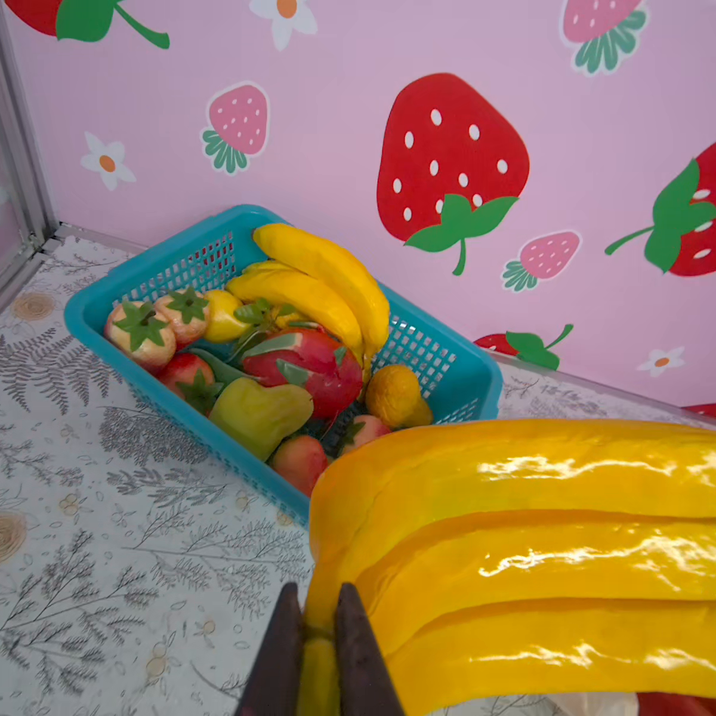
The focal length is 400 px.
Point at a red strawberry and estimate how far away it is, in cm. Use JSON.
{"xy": [454, 155], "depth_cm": 44.7}
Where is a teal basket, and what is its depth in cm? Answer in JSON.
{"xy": [207, 255], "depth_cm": 44.1}
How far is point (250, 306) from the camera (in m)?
0.430
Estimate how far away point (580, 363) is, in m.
0.638
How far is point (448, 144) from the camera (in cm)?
43.8
